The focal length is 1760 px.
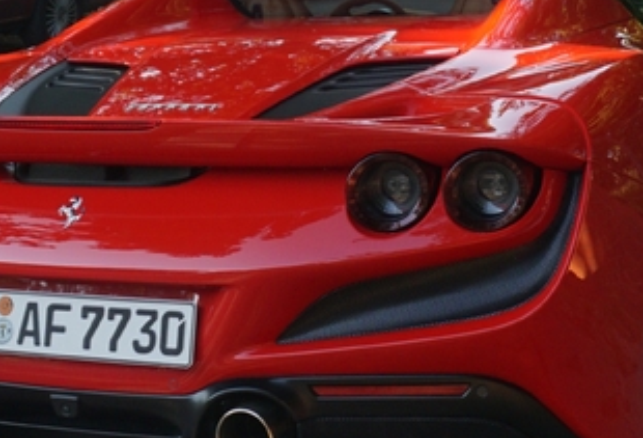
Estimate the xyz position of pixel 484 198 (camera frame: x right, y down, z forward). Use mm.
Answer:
(299, -38, 3247)

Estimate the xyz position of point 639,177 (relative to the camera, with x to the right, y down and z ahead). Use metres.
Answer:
(0.64, -0.08, 3.55)

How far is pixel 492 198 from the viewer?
3246mm

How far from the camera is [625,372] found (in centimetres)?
341

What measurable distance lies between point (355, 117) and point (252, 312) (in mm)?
441

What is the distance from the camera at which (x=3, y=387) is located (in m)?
3.41

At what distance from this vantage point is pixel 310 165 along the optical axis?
3.28m

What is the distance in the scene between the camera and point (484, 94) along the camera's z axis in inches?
137

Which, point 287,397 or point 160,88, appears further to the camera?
point 160,88

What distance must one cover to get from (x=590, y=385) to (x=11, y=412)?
1122mm

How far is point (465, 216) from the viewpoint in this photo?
323cm

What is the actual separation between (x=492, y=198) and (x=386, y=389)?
0.40 m

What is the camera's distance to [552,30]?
4256mm

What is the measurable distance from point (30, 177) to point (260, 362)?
0.67 m

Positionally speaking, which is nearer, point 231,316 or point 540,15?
point 231,316

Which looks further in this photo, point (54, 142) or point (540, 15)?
point (540, 15)

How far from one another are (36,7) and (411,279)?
38.9ft

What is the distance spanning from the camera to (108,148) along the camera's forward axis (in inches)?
133

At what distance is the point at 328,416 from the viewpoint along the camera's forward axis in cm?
325

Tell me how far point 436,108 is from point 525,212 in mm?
293

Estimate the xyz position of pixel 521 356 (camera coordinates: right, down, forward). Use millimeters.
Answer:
(362, 248, 3195)
